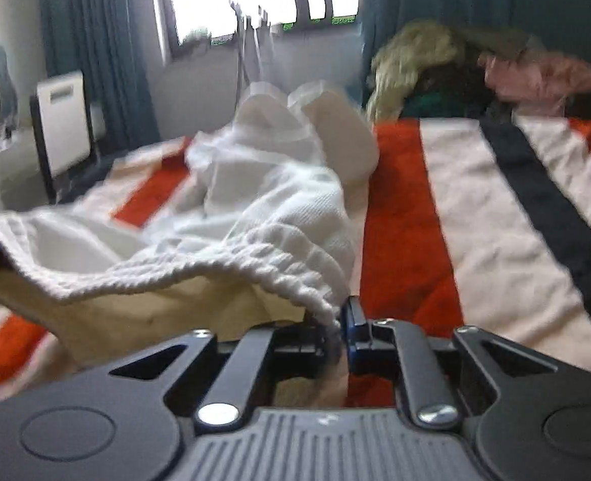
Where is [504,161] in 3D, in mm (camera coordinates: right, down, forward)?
(337, -125, 531)

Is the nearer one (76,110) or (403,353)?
(403,353)

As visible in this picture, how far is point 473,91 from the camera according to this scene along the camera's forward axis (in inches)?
46.76

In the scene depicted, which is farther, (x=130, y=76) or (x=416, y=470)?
(x=130, y=76)

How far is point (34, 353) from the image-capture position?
0.984 feet

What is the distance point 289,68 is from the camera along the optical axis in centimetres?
168.7

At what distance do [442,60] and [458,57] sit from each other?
0.284 feet

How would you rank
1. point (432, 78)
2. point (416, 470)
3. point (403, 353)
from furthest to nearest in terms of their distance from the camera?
point (432, 78) → point (403, 353) → point (416, 470)

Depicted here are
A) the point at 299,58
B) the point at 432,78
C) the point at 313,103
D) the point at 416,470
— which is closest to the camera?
the point at 416,470

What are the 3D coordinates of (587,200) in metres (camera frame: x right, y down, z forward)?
(0.405, -0.050, 0.406)

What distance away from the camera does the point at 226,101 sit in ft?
5.936

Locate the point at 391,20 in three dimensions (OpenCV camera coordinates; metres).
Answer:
(0.413, -0.977, 1.428)

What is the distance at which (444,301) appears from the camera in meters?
0.298

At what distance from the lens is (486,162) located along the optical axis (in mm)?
539

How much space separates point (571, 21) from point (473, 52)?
73.8cm

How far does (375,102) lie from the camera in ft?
4.350

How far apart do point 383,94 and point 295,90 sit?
57.4 cm

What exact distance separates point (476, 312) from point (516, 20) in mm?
1776

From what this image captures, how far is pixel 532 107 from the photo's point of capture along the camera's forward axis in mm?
1059

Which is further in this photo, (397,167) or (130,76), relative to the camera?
(130,76)

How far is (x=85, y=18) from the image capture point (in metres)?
1.545

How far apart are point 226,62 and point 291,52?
1.098ft

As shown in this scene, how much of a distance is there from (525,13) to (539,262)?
1715 millimetres
